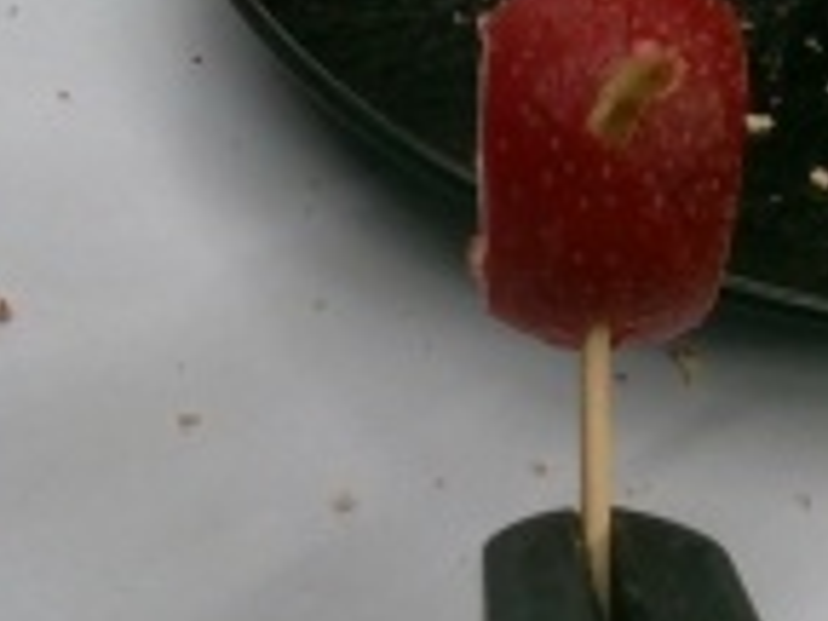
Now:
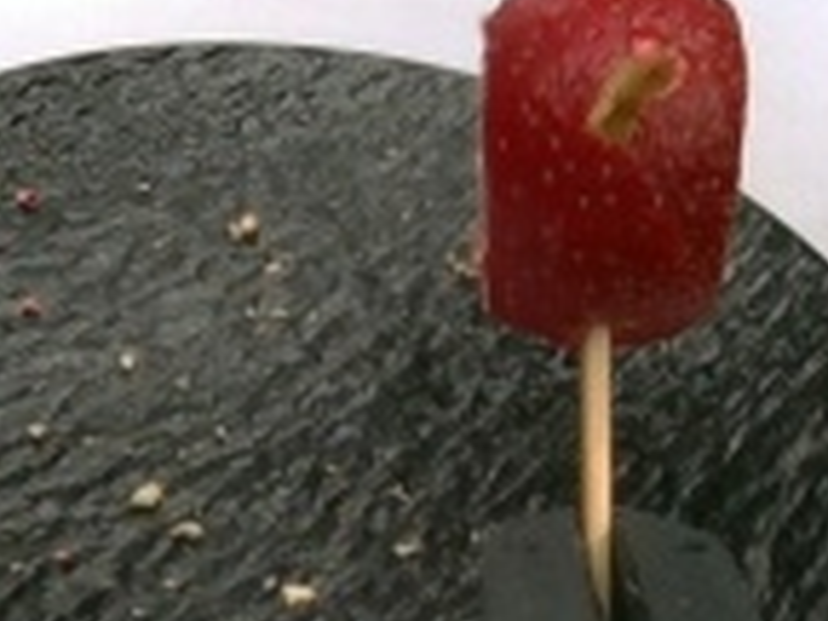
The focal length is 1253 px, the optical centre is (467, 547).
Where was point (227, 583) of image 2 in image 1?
hidden
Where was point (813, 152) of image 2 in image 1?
out of view
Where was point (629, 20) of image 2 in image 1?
moved
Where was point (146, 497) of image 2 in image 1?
hidden
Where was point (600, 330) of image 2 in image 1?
on the gripper
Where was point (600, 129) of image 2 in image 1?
moved
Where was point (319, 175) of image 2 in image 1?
out of view
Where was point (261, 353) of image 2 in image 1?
out of view
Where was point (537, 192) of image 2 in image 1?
on the gripper
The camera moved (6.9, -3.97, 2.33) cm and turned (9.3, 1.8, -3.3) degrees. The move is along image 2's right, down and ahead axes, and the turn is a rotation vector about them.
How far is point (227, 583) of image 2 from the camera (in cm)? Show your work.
Match in image 1: hidden, so can't triangulate
Depth by eye ≈ 18.7 cm
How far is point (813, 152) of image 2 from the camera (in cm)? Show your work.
Match in image 1: out of view, so can't triangulate
Depth by eye ≈ 34.7 cm
